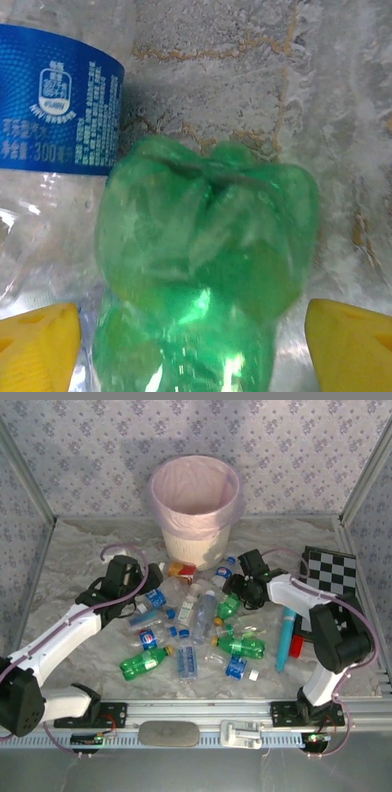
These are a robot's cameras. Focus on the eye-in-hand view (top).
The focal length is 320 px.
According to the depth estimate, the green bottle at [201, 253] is 7.2cm from the camera.
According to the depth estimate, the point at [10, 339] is 6.9cm from the camera.
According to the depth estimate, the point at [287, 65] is 11.2cm from the camera.
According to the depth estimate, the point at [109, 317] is 8.7cm from the camera.
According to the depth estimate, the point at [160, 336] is 7.7cm from the camera.
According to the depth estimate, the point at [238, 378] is 7.9cm from the camera.
